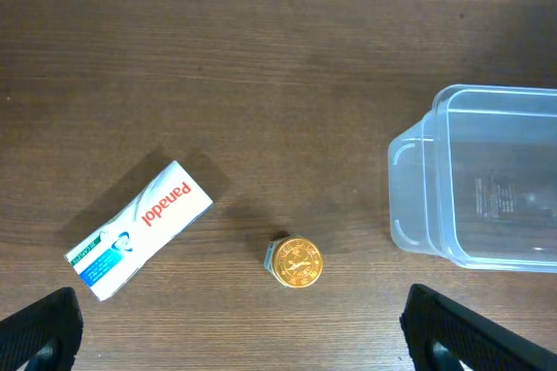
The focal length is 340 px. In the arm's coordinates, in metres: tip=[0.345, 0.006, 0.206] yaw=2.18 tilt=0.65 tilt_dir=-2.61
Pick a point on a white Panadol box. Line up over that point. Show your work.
White Panadol box: pixel (110, 256)
Spot straight below the gripper: (231, 267)
Gap right in the picture ≈ -0.098 m
Gap up in the picture ≈ 0.011 m
Picture right, in the arm's axes = (cos(yaw), sin(yaw)) = (cos(2.18), sin(2.18)) = (-0.572, 0.820)
Picture up, in the arm's axes = (-sin(yaw), cos(yaw)) = (-0.820, -0.572)
Move = gap right * picture right + gap up * picture up = -0.098 * (-0.572, 0.820) + 0.011 * (-0.820, -0.572) = (0.047, -0.087) m
New position = tip + move = (0.345, 0.006) + (0.047, -0.087) = (0.392, -0.081) m
Length of the move = sqrt(0.047^2 + (-0.087)^2) = 0.099 m
Lined up before moving (within 0.02 m)? 0.099 >= 0.02, so no
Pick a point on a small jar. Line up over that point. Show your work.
Small jar: pixel (293, 259)
Spot straight below the gripper: (231, 267)
Gap right in the picture ≈ 0.048 m
Gap up in the picture ≈ 0.009 m
Picture right, in the arm's axes = (cos(yaw), sin(yaw)) = (cos(2.18), sin(2.18)) = (-0.572, 0.820)
Picture up, in the arm's axes = (-sin(yaw), cos(yaw)) = (-0.820, -0.572)
Move = gap right * picture right + gap up * picture up = 0.048 * (-0.572, 0.820) + 0.009 * (-0.820, -0.572) = (-0.035, 0.034) m
New position = tip + move = (0.345, 0.006) + (-0.035, 0.034) = (0.310, 0.040) m
Length of the move = sqrt((-0.035)^2 + 0.034^2) = 0.049 m
Lined up before moving (within 0.02 m)? 0.049 >= 0.02, so no
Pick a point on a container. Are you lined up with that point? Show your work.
Container: pixel (482, 160)
Spot straight below the gripper: (231, 267)
Gap right in the picture ≈ 0.255 m
Gap up in the picture ≈ 0.107 m
Picture right, in the arm's axes = (cos(yaw), sin(yaw)) = (cos(2.18), sin(2.18)) = (-0.572, 0.820)
Picture up, in the arm's axes = (-sin(yaw), cos(yaw)) = (-0.820, -0.572)
Move = gap right * picture right + gap up * picture up = 0.255 * (-0.572, 0.820) + 0.107 * (-0.820, -0.572) = (-0.234, 0.148) m
New position = tip + move = (0.345, 0.006) + (-0.234, 0.148) = (0.111, 0.154) m
Length of the move = sqrt((-0.234)^2 + 0.148^2) = 0.277 m
Lined up (within 0.02 m)? 0.277 >= 0.02, so no
